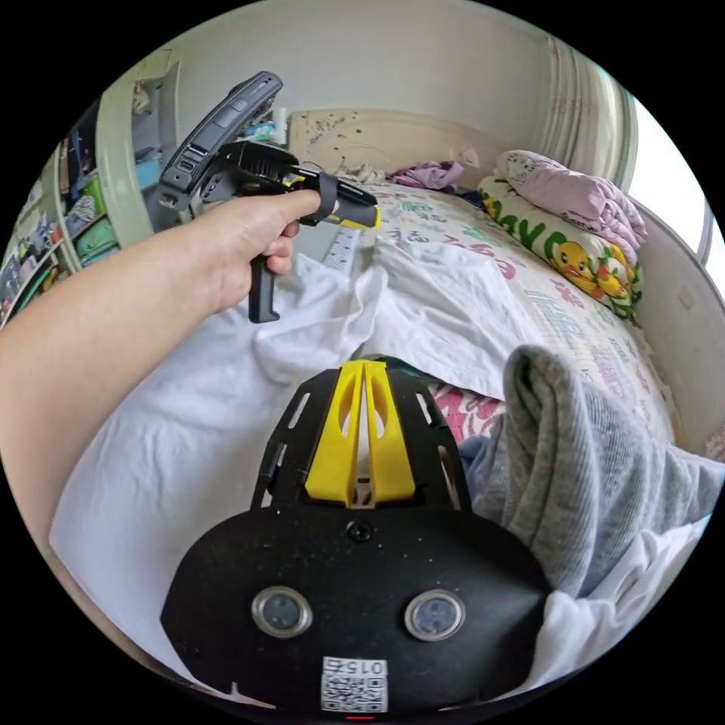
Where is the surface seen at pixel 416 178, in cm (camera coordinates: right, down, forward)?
(36.3, -132.4, 111.8)

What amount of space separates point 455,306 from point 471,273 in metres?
0.11

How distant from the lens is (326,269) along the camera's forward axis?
368 mm

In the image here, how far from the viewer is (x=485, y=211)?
0.91m

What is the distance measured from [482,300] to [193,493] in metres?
0.46

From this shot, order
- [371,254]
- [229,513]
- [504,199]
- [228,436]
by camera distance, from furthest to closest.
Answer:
[504,199] → [371,254] → [228,436] → [229,513]

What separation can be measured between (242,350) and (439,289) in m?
0.29

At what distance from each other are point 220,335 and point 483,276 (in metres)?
0.45

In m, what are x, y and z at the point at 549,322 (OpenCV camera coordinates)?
(0.376, -0.094, 0.331)

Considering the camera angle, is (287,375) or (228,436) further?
(287,375)

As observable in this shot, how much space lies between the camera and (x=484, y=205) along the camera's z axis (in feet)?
2.95

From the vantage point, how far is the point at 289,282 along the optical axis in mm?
334

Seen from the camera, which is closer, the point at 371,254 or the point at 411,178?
the point at 371,254

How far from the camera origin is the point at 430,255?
361 millimetres

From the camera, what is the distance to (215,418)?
19.4 centimetres

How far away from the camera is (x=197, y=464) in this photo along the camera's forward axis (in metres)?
0.16

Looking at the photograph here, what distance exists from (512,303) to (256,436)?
0.44 metres

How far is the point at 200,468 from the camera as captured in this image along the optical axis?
0.16m

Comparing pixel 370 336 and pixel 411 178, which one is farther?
pixel 411 178

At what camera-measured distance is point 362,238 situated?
0.48m

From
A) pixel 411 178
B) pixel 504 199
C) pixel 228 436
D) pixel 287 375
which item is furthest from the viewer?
pixel 411 178

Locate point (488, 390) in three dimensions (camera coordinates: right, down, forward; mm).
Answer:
(151, 27, 235)

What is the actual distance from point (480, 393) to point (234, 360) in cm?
30.5
